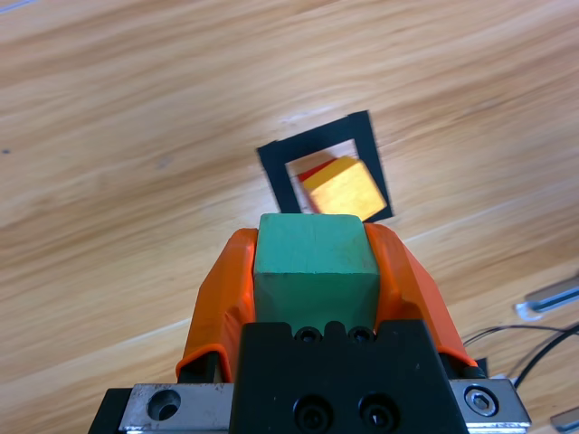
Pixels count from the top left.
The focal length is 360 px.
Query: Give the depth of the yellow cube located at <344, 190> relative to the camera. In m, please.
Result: Roughly 0.239 m
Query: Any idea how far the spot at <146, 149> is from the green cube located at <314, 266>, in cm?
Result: Roughly 23.1 cm
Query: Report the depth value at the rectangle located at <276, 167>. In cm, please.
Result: Roughly 31.1 cm
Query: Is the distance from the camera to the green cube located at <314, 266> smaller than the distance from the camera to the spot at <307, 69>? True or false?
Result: True
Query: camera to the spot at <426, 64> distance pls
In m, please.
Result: Roughly 0.301 m
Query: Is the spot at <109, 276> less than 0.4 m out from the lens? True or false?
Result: True
